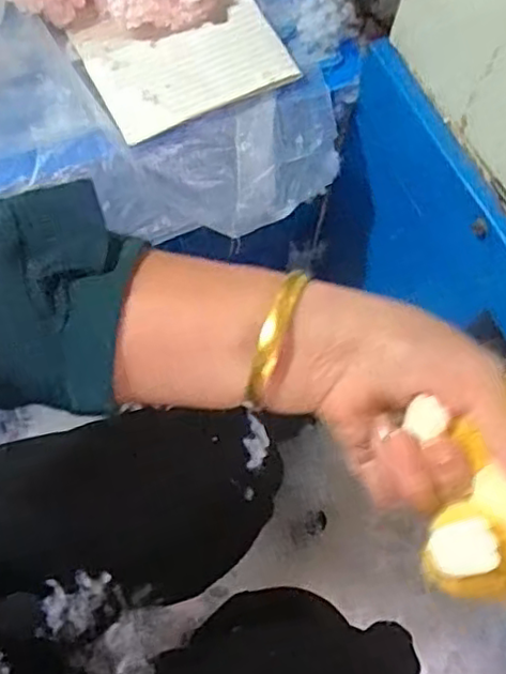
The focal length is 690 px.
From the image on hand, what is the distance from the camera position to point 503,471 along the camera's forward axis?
0.27 metres

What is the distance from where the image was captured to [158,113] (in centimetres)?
62.1

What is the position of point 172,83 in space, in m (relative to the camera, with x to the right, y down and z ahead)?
(-0.072, -0.223, 0.632)

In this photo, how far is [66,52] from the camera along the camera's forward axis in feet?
2.11

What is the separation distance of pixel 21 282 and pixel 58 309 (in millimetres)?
19

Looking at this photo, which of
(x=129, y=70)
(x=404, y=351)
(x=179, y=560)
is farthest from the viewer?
(x=129, y=70)

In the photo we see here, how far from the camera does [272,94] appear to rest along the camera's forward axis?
25.27 inches

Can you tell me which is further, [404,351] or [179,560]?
[179,560]

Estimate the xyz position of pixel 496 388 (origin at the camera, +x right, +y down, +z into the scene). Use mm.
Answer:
(95, 21, 272)

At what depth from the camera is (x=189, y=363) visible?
304 mm

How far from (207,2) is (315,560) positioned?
587 mm

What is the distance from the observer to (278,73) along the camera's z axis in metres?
0.64

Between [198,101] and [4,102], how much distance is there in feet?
0.55

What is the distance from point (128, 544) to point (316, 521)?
11.23 inches

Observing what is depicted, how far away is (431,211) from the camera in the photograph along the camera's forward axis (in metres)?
0.65

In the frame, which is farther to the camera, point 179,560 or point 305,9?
point 305,9

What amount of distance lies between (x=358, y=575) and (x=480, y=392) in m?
0.55

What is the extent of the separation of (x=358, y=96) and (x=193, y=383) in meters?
0.46

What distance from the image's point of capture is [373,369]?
0.936 feet

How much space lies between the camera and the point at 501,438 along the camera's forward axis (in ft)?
0.89

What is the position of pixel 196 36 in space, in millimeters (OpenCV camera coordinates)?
(-53, -275, 659)

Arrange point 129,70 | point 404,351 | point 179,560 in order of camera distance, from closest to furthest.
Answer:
1. point 404,351
2. point 179,560
3. point 129,70
